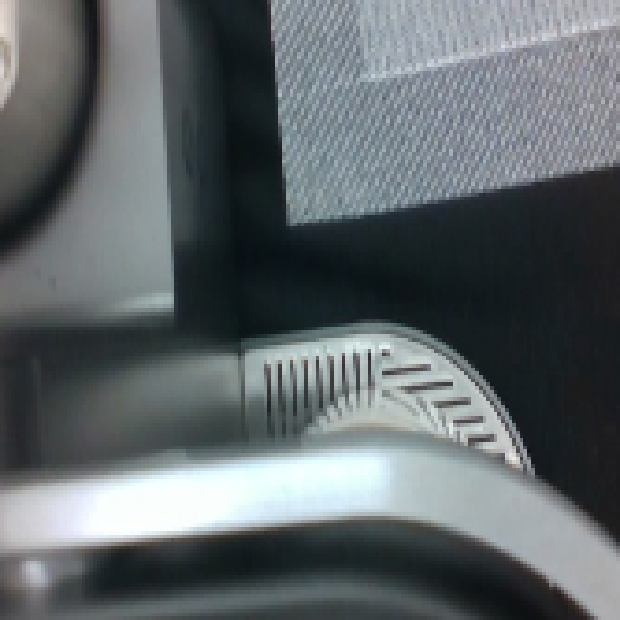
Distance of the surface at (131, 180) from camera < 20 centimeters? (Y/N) N
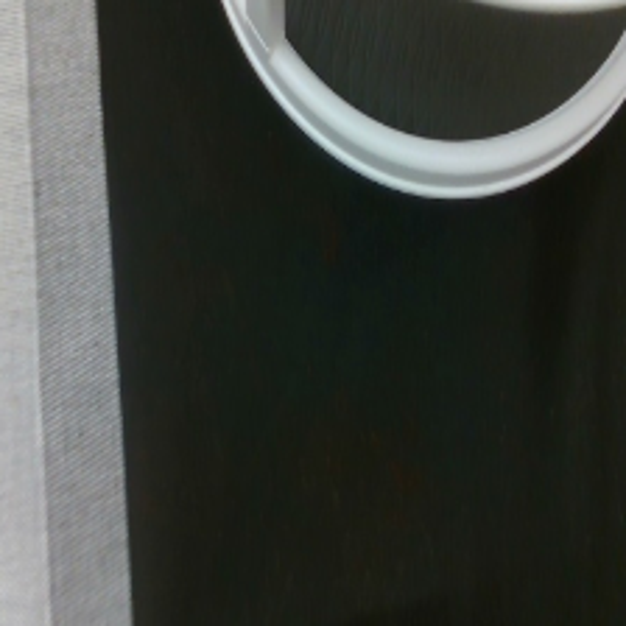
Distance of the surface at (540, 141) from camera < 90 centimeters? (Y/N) Y
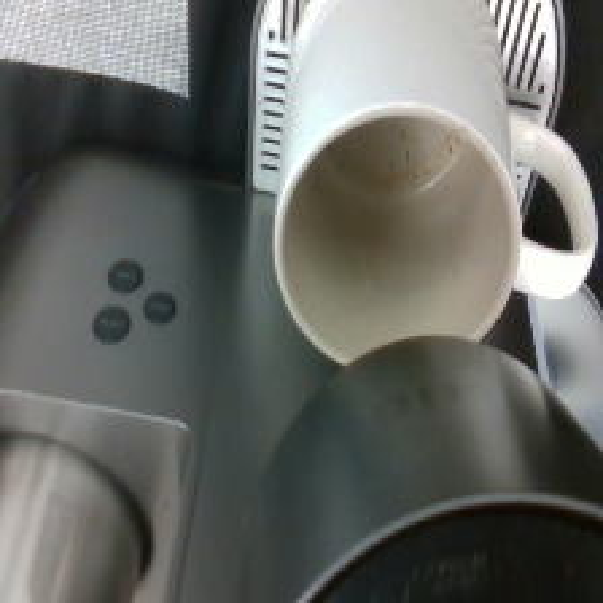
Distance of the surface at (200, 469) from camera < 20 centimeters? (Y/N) N
